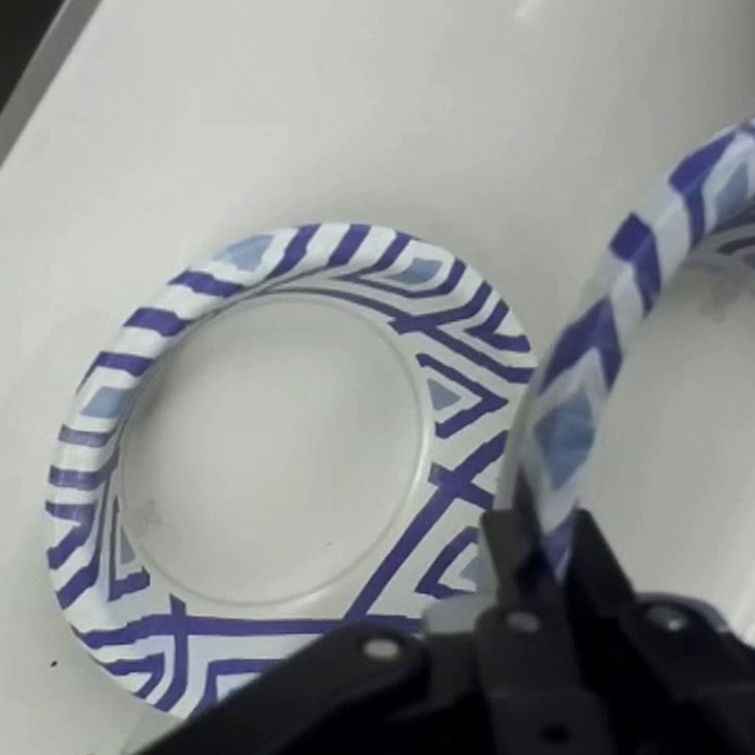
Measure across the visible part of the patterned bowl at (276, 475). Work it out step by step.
Actual size ≈ 13.9 cm
Edges: (53, 541), (530, 354)
Size in the image = sqrt((530 - 53)^2 + (541 - 354)^2) = 512 px
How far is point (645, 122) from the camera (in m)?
0.337
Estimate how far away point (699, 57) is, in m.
0.337
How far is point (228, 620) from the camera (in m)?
0.307
